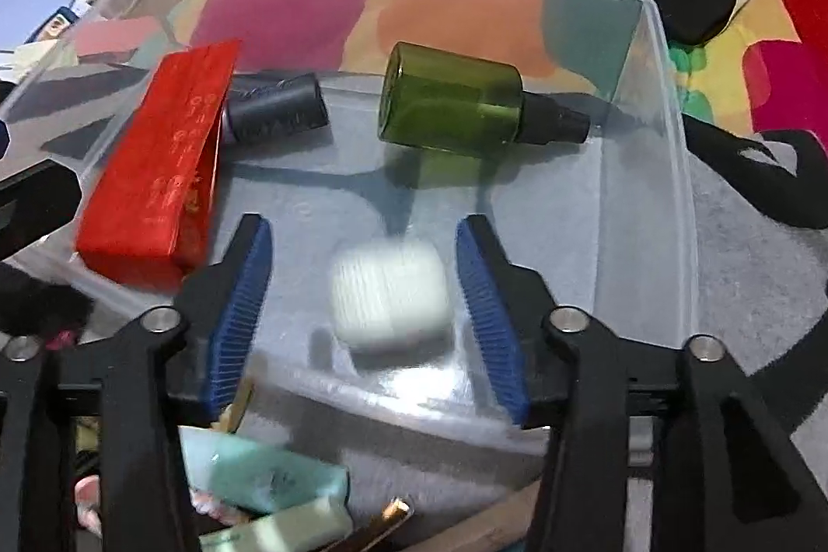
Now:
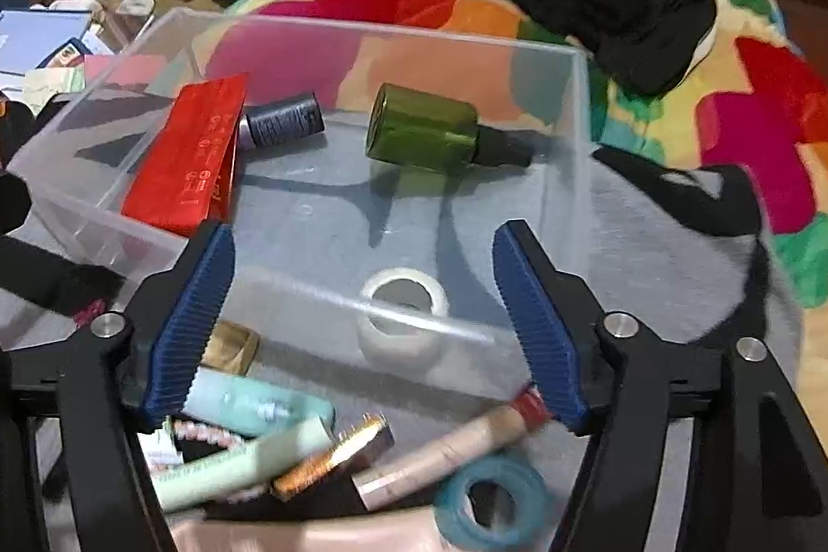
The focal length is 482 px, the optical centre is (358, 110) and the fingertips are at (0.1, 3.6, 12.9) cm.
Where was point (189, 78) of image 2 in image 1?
[168, 46]
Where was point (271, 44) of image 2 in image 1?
out of view
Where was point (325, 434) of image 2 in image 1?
[336, 512]
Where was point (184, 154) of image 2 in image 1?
[157, 148]
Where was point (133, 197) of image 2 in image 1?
[95, 206]
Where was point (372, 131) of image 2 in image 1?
[385, 104]
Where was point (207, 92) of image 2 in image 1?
[190, 63]
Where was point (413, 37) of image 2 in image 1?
out of view
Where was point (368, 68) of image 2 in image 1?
[377, 19]
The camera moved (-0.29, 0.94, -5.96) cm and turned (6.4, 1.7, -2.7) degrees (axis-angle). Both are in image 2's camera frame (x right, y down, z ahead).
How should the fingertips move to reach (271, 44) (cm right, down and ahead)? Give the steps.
In image 1: out of view, so can't triangulate
Estimated depth ≈ 29.0 cm
Right of the camera = (x − centre x) × depth / focal length = (271 − 358) × 29.0 / 482 = -5.2 cm
Down from the camera = (y − centre y) × depth / focal length = (44 − 110) × 29.0 / 482 = -4.0 cm
From the fingertips = (right, down, depth) − fingertips = (-5.2, -4.0, 29.0) − (0.1, 3.6, 12.9) = (-5.3, -7.6, 16.1) cm
Between the fingers? no
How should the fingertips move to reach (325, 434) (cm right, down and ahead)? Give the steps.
In image 1: (336, 512)
Lens distortion: too large to triangulate
Estimated depth ≈ 14.5 cm
Right of the camera ≈ -1.2 cm
Down from the camera ≈ 11.7 cm
From the fingertips = (right, down, depth) − fingertips = (-1.2, 11.7, 14.5) − (0.1, 3.6, 12.9) = (-1.3, 8.1, 1.6) cm
Between the fingers? no
